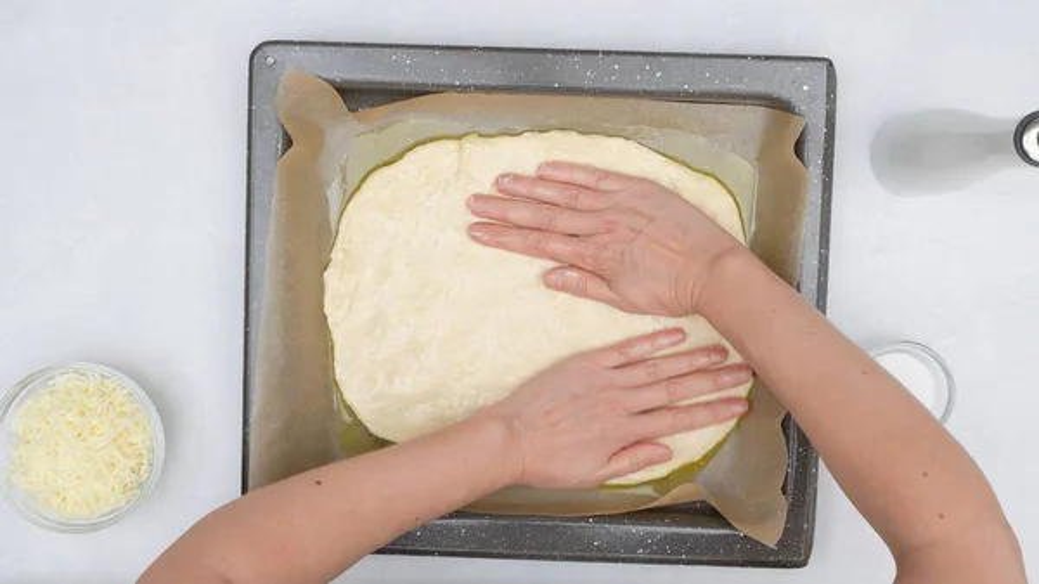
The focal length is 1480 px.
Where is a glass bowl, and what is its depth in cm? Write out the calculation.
Pixel: (934, 369)
Endpoints: (896, 342), (953, 404)
Size in pixels = √((953 - 896)² + (404 - 342)²) = 84 px
True size ≈ 6.3 cm
Depth = focal length × true size / size in pixels = 1480 × 6.3 / 84 = 111.0 cm
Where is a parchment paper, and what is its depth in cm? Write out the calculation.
Pixel: (385, 134)
Endpoints: (271, 264), (790, 279)
Size in pixels = √((790 - 271)² + (279 - 264)²) = 519 px
True size ≈ 38.1 cm
Depth = focal length × true size / size in pixels = 1480 × 38.1 / 519 = 108.6 cm
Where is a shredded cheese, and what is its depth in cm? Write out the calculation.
Pixel: (80, 446)
Endpoints: (49, 515), (111, 378)
Size in pixels = √((111 - 49)² + (515 - 378)²) = 150 px
True size ≈ 11.0 cm
Depth = focal length × true size / size in pixels = 1480 × 11.0 / 150 = 108.5 cm
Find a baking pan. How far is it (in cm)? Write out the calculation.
Pixel: (565, 78)
Endpoints: (425, 47), (788, 567)
Size in pixels = √((788 - 425)² + (567 - 47)²) = 634 px
True size ≈ 45.7 cm
Depth = focal length × true size / size in pixels = 1480 × 45.7 / 634 = 106.7 cm
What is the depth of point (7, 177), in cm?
113.2
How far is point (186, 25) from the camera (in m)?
1.124
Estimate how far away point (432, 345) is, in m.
1.082
